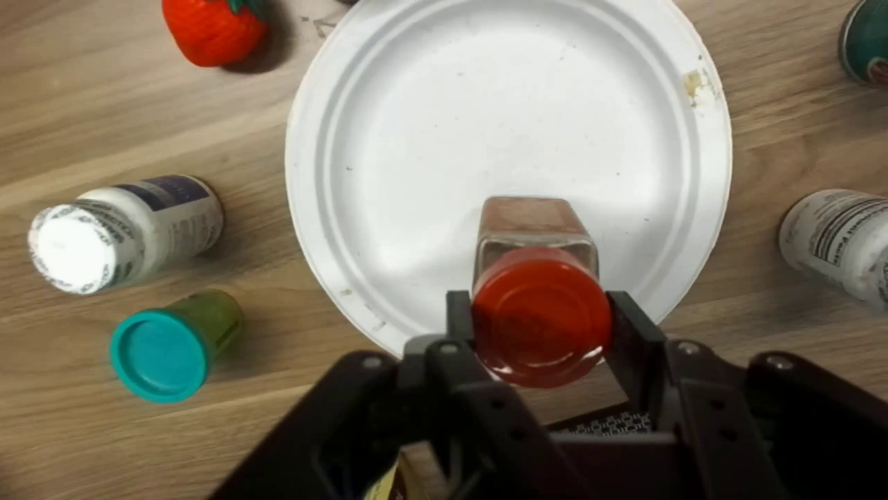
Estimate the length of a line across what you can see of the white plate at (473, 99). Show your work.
Actual size ~ 21.7 cm
Edges: (286, 177), (729, 177)
Apparent size = 729 - 286 = 443 px
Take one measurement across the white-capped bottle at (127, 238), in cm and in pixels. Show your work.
Actual size ~ 4.5 cm
Edges: (115, 185), (138, 281)
Apparent size = sqrt((138 - 115)**2 + (281 - 185)**2) = 99 px
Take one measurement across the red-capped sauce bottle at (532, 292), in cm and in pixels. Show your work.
Actual size ~ 4.0 cm
Edges: (473, 292), (603, 292)
Apparent size = 603 - 473 = 130 px
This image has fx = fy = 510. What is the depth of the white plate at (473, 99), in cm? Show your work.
Distance = focal length * actual size / apparent size = 510 * 21.7 / 443 = 25.0 cm
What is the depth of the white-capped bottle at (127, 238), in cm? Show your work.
Distance = focal length * actual size / apparent size = 510 * 4.5 / 99 = 23.2 cm
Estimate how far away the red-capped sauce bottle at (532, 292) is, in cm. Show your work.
Distance = focal length * actual size / apparent size = 510 * 4.0 / 130 = 15.7 cm
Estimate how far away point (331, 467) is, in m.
0.090
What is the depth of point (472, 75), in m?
0.256
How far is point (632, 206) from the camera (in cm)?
26.6
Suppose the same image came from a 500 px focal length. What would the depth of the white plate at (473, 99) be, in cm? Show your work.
Distance = focal length * actual size / apparent size = 500 * 21.7 / 443 = 24.5 cm
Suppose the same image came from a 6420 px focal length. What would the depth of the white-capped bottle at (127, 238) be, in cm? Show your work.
Distance = focal length * actual size / apparent size = 6420 * 4.5 / 99 = 291.8 cm
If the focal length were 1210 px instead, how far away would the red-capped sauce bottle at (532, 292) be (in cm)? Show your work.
Distance = focal length * actual size / apparent size = 1210 * 4.0 / 130 = 37.2 cm
